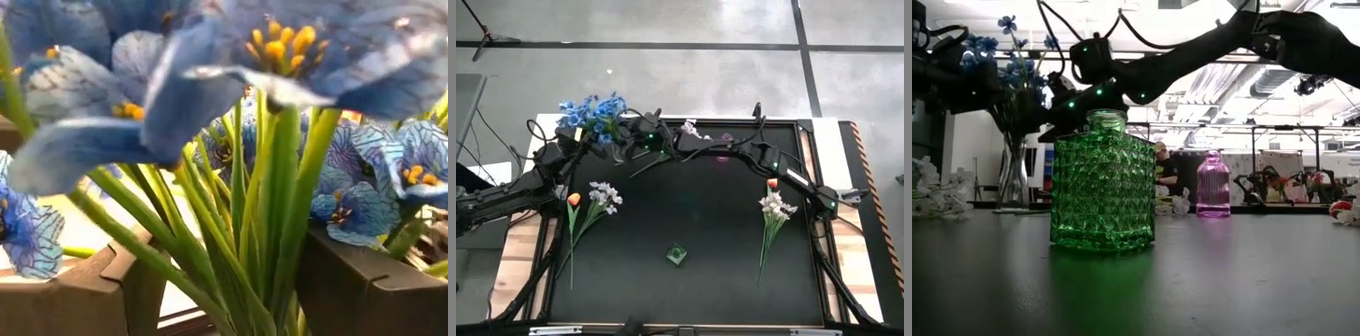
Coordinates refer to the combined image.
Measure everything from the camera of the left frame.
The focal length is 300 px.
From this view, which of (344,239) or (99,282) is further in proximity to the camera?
(344,239)

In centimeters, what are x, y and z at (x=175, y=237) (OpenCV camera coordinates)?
(-1.4, 2.0, 8.7)

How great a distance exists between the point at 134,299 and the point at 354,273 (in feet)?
0.15

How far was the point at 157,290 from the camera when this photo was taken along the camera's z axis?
0.08m

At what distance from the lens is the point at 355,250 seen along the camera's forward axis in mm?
73

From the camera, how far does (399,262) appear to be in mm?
68

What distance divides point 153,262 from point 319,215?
0.05 m

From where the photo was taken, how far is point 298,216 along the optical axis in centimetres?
8.3

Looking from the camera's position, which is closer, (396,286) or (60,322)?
(60,322)

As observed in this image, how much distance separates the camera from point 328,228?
8.6 centimetres

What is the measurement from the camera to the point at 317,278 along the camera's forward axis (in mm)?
80

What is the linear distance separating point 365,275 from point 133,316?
0.161ft

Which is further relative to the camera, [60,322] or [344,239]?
[344,239]

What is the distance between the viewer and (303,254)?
0.09m

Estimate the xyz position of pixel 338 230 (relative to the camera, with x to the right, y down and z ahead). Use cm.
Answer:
(3.1, 1.7, 8.5)

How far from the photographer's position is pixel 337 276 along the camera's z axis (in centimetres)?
7.1

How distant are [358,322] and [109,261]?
0.05m
